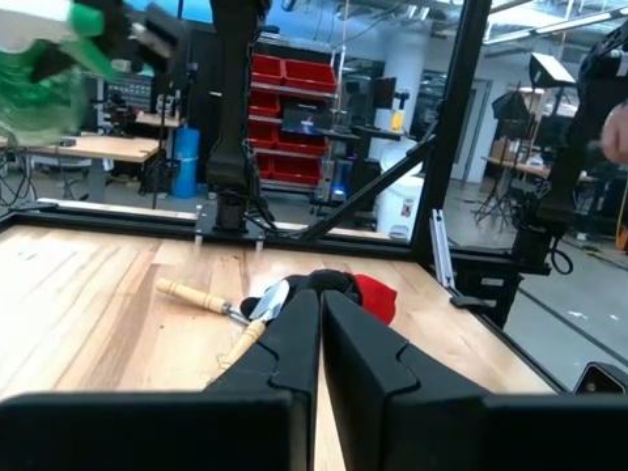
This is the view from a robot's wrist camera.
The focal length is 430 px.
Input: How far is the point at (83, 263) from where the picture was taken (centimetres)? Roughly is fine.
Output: 58 cm.
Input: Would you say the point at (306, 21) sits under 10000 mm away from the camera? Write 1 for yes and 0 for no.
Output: 1
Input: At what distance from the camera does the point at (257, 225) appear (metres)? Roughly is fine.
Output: 0.80 m.
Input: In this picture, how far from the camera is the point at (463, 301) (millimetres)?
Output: 659 mm.
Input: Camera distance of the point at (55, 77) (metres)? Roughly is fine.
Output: 0.30 m.
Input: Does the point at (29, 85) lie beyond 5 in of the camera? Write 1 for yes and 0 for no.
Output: 1
